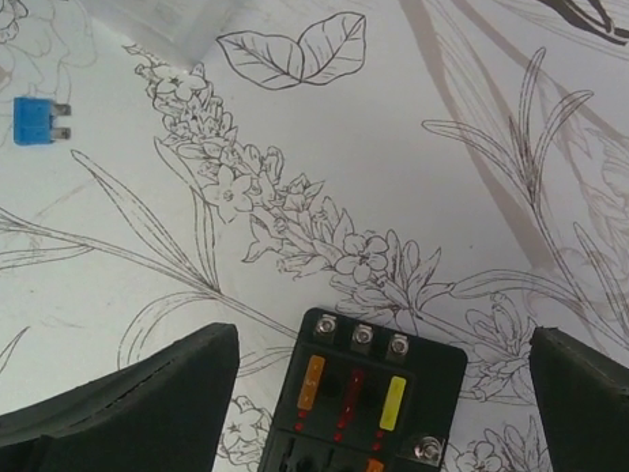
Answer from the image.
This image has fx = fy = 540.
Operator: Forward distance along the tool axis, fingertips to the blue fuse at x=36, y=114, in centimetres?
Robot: 10.4
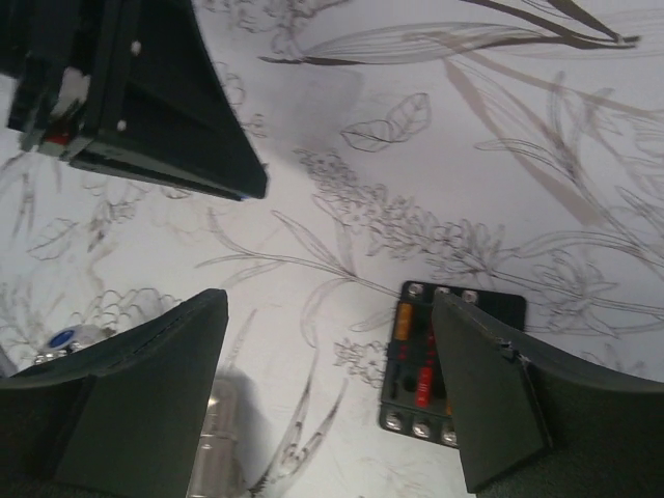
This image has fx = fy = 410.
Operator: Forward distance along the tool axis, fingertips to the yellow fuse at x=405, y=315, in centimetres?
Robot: 3.0
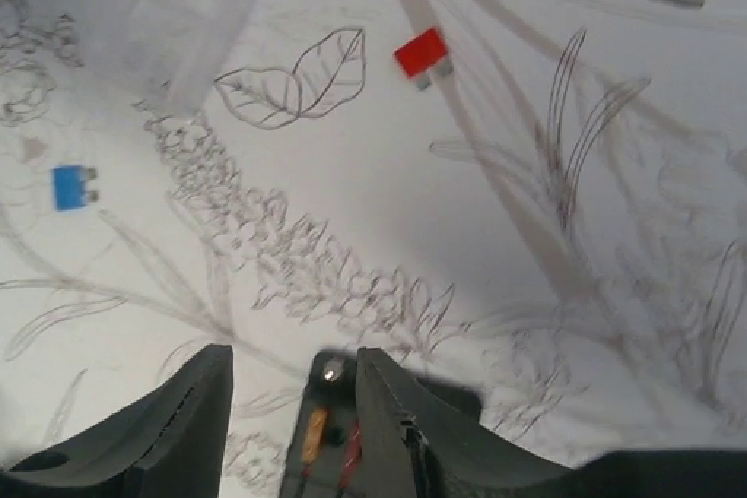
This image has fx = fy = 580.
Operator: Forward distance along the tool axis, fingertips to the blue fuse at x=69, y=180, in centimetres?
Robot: 12.0
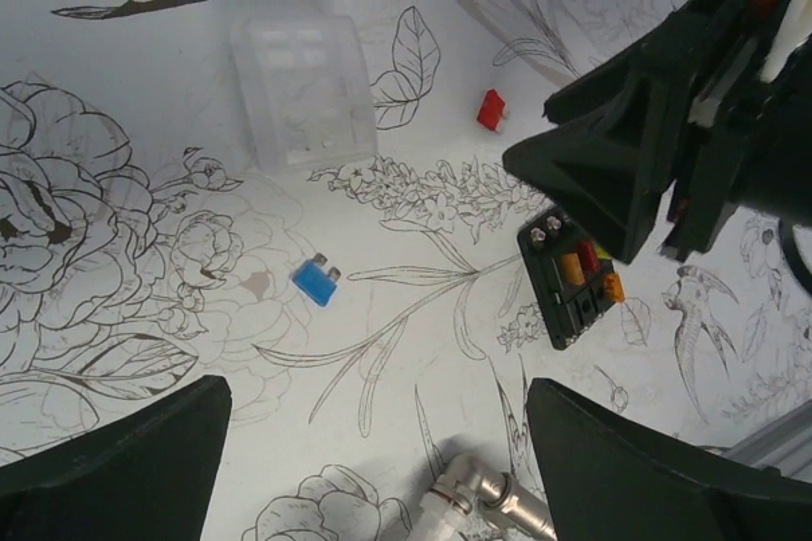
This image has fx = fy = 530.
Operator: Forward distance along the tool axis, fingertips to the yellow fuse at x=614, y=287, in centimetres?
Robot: 14.4
